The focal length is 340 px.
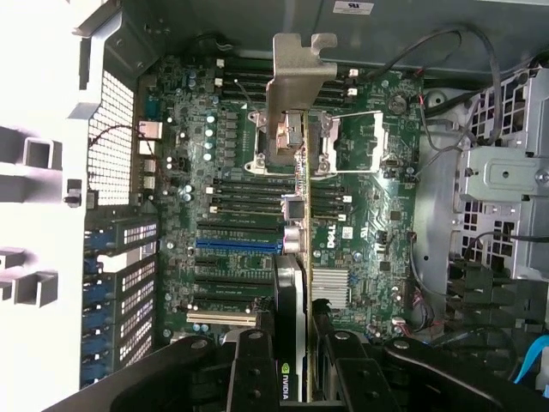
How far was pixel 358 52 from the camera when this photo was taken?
0.346 m

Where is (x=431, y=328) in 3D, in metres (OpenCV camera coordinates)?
(0.181, 0.135, 0.383)

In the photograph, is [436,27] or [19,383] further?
[19,383]

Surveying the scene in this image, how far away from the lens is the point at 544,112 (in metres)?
0.306

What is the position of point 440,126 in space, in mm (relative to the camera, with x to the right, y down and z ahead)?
(195, -98, 393)

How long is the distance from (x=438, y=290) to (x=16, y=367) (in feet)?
1.671

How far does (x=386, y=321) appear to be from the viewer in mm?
384

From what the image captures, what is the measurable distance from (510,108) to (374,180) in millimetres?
147

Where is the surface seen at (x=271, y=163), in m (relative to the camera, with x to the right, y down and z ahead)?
(-0.002, -0.052, 0.374)

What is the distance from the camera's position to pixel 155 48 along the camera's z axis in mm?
313

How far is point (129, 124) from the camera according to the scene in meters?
0.329

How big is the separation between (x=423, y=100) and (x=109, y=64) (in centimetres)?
30.8

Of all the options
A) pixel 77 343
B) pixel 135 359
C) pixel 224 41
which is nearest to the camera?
pixel 77 343

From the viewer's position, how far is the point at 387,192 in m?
0.380

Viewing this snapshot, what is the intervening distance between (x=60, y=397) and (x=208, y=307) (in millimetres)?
166

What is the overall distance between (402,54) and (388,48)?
0.093 ft

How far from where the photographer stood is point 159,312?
1.243 ft

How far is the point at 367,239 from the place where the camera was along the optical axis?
0.380m

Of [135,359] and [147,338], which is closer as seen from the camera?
[135,359]

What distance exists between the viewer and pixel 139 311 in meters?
0.328

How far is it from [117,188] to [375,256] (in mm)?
278

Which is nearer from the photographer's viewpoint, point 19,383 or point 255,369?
point 255,369

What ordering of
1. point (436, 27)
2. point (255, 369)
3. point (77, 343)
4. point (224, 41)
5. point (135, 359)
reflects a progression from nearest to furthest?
point (255, 369) → point (77, 343) → point (436, 27) → point (135, 359) → point (224, 41)
